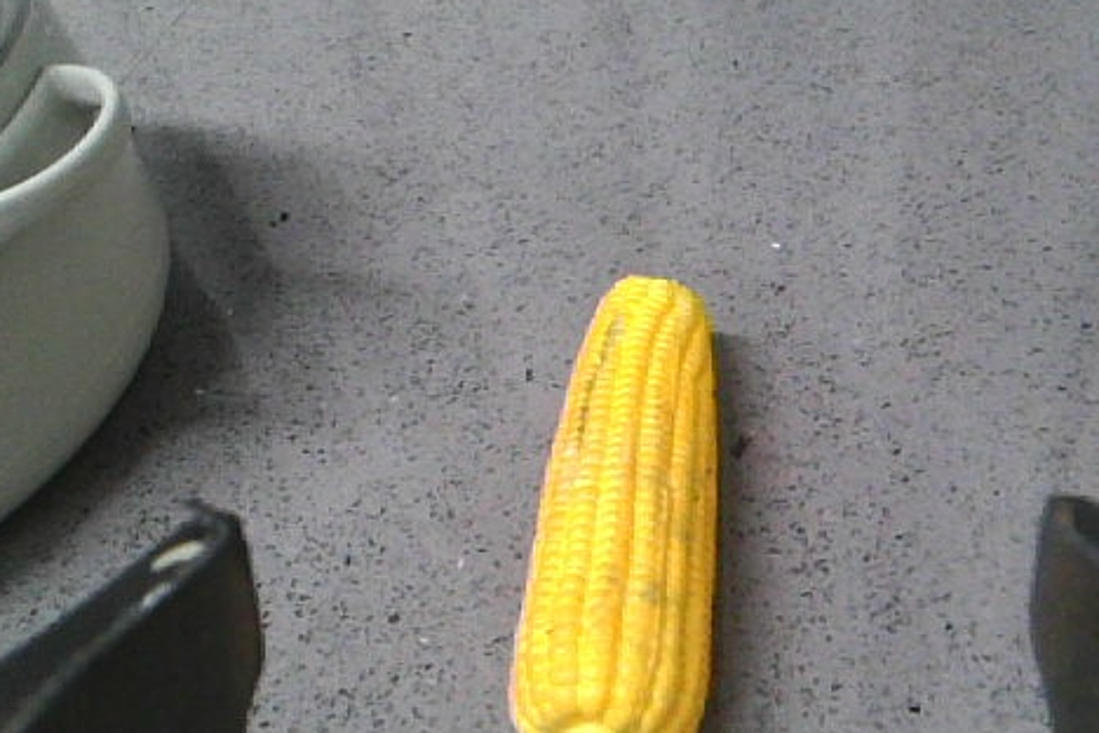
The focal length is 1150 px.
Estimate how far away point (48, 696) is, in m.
0.08
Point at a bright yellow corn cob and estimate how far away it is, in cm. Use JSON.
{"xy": [616, 619], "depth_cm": 27.9}
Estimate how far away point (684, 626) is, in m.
0.29
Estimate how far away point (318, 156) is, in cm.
51.2
